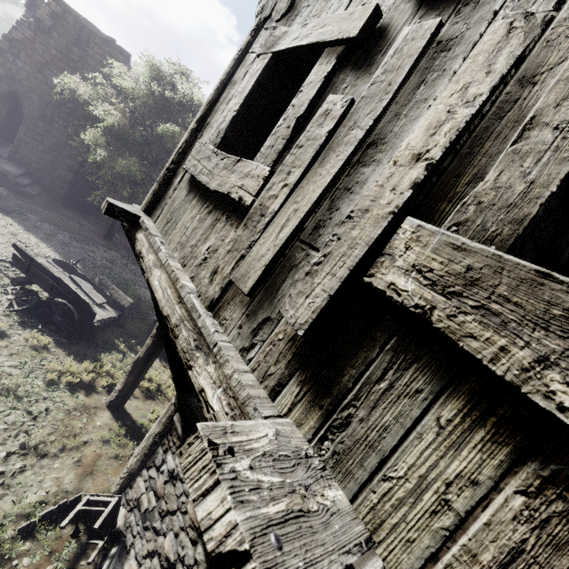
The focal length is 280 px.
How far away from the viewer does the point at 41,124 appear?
17984 mm

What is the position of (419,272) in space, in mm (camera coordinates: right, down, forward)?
(468, -42, 988)

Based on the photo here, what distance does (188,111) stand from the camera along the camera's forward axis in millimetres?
15664

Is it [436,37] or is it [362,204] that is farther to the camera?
[436,37]

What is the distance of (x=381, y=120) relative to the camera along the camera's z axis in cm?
146

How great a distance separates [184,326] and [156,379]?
8.52 meters

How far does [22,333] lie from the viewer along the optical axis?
7434mm

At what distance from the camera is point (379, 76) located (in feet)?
5.07

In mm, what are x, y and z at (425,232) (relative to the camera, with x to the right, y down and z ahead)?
(503, -186, 1016)

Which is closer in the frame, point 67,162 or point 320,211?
point 320,211

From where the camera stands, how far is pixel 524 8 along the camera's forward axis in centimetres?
117

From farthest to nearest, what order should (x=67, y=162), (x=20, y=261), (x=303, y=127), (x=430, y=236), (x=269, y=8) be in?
(x=67, y=162)
(x=20, y=261)
(x=269, y=8)
(x=303, y=127)
(x=430, y=236)

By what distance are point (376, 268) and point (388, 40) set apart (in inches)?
57.6

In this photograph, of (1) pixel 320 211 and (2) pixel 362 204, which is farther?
(1) pixel 320 211

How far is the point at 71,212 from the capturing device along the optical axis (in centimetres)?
1894

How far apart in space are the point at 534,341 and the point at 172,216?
2.73 metres

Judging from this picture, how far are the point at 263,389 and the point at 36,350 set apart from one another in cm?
871

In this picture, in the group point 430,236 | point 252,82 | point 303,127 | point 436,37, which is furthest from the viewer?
point 252,82

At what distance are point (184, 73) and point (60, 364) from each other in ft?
51.7

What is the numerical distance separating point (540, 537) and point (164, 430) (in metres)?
5.60

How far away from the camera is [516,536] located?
2.33 feet

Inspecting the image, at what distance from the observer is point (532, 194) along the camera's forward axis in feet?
3.01

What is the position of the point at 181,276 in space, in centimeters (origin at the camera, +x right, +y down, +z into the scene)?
(-74, -6, 205)
